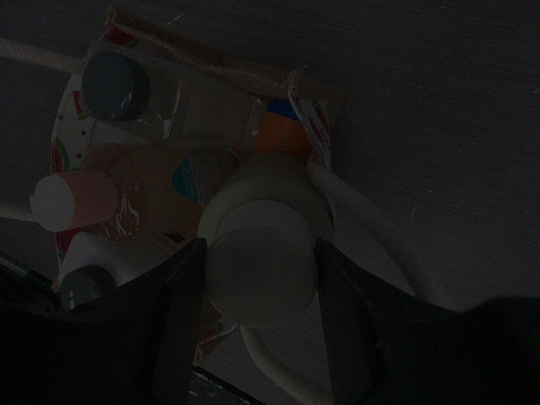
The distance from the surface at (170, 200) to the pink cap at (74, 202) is 6.5 cm.
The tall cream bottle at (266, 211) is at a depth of 13.5 cm.
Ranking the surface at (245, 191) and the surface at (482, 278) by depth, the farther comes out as the surface at (482, 278).
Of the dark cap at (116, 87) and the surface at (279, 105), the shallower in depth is the dark cap at (116, 87).
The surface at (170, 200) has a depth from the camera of 21.9 cm.
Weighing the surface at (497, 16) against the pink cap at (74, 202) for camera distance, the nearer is the pink cap at (74, 202).
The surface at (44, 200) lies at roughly 16.6 cm from the camera.
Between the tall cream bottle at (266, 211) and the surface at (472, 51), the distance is 24.9 cm.
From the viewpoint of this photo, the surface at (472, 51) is 26.7 cm away.
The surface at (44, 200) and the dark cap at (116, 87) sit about 6.8 cm from each other.
